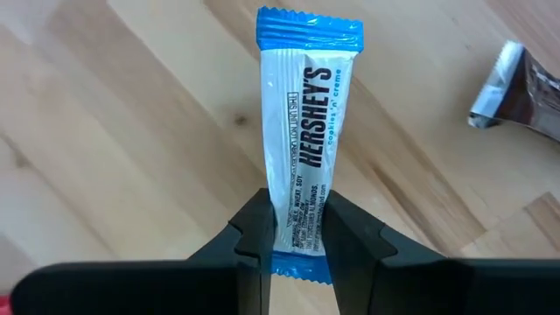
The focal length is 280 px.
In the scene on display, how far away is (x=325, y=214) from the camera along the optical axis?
93 millimetres

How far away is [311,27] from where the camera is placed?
8.3cm

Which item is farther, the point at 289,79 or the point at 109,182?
the point at 109,182

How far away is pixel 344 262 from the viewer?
0.256 ft

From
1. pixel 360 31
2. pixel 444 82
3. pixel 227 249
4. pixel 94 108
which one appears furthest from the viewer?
pixel 94 108

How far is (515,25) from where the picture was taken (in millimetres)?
108

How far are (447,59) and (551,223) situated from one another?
0.278 feet

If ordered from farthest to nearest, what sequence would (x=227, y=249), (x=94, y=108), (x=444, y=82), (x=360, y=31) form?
(x=94, y=108), (x=444, y=82), (x=360, y=31), (x=227, y=249)

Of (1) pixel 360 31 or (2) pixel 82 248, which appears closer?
(1) pixel 360 31

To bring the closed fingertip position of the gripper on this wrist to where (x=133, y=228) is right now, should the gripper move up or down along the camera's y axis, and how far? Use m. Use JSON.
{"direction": "down", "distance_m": 0.019}

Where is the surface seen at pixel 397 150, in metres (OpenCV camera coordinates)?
(0.052, -0.003, 0.123)

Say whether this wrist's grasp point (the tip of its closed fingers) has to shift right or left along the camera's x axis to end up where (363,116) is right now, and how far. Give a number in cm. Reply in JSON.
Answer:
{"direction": "right", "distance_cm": 2.6}

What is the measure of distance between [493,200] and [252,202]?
10.7 centimetres

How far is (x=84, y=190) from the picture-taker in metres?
0.146

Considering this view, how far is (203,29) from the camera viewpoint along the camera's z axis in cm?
12.2

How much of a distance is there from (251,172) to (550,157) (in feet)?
0.414

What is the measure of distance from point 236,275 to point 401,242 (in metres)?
0.043

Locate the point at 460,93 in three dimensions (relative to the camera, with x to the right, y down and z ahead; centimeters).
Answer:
(7.4, -2.6, 11.5)

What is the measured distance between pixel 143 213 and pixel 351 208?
0.109 meters

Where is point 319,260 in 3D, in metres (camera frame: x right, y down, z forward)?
(0.014, 0.036, 0.098)

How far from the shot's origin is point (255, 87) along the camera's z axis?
0.410 ft

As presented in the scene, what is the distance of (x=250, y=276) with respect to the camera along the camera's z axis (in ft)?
0.174

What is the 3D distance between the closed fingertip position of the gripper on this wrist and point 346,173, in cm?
2.9

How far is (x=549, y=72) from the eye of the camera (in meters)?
0.110

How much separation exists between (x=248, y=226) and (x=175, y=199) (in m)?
0.079

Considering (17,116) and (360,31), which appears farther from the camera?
(17,116)

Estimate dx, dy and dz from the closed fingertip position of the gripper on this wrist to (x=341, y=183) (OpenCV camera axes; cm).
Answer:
(1.8, -0.6, 2.0)
